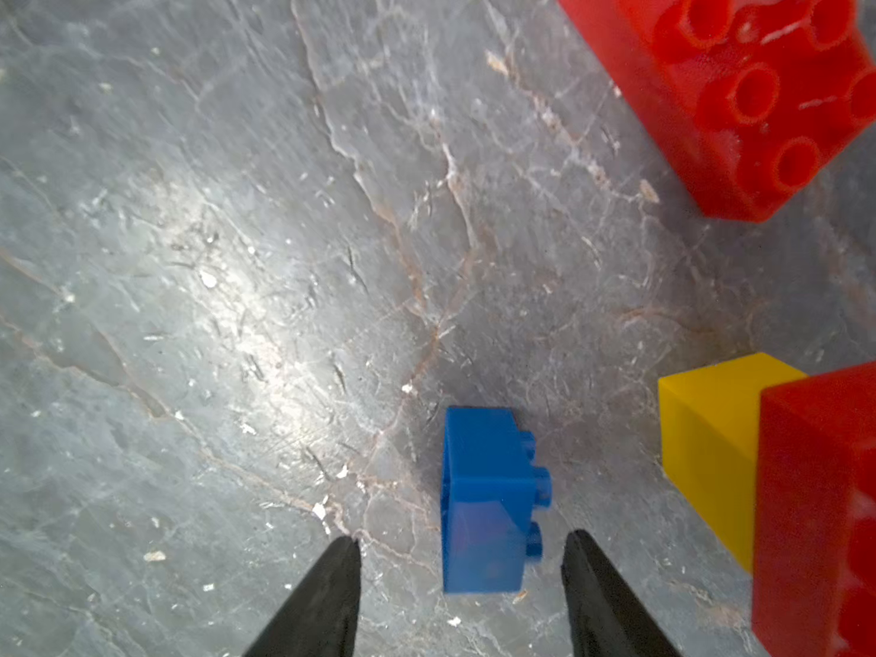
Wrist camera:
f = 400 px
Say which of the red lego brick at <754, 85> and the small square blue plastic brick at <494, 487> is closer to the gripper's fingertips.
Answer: the small square blue plastic brick
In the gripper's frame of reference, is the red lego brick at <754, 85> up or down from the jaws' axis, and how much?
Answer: 95 mm up
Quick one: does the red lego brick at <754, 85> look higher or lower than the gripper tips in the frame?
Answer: higher
